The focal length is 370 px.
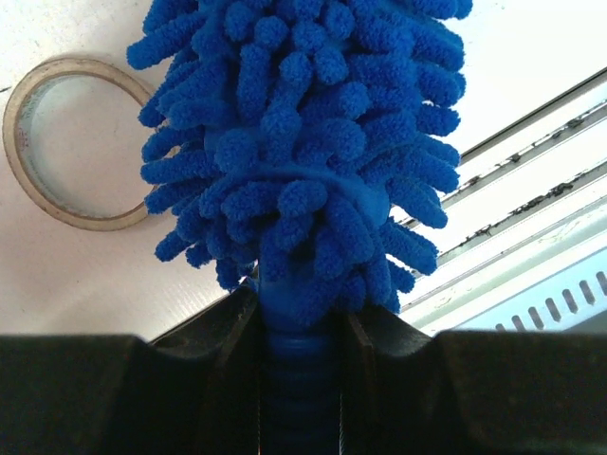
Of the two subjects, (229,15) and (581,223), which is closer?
(229,15)

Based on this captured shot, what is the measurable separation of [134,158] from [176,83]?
117mm

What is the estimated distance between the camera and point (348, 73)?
94mm

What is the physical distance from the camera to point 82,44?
193 mm

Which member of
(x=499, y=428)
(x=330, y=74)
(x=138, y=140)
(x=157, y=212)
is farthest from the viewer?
(x=138, y=140)

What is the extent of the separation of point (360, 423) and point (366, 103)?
0.07 m

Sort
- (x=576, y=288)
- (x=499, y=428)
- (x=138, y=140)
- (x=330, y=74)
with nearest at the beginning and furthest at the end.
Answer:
(x=499, y=428), (x=330, y=74), (x=138, y=140), (x=576, y=288)

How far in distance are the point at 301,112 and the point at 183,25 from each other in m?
0.04

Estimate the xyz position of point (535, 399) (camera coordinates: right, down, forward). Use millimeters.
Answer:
(19, 14, 30)

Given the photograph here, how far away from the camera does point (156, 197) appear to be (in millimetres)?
118

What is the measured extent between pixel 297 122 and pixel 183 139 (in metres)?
0.04

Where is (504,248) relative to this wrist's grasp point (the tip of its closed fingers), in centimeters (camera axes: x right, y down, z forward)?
(12.1, -0.5, 7.1)

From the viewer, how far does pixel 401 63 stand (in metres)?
0.09

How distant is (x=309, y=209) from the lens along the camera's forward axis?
9.2 centimetres

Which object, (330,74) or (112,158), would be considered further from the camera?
(112,158)

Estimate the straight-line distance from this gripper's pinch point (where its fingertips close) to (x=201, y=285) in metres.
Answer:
0.10

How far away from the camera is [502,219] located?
0.715ft

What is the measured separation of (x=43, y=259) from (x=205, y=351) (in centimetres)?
21.2

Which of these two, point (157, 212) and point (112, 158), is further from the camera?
point (112, 158)

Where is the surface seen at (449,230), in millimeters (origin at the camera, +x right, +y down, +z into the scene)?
(85, 2, 218)

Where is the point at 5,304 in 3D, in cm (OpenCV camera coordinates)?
(-18.9, 4.9, 23.4)

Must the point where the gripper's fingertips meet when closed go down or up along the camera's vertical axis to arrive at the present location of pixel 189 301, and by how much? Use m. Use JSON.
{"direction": "down", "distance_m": 0.029}

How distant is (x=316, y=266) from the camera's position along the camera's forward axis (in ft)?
0.31

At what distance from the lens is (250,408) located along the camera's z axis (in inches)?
3.62

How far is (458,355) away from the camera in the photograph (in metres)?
0.04

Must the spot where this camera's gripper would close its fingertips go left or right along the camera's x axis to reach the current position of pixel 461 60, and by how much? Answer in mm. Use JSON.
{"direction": "right", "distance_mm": 44}

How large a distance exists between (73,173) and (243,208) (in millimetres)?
167
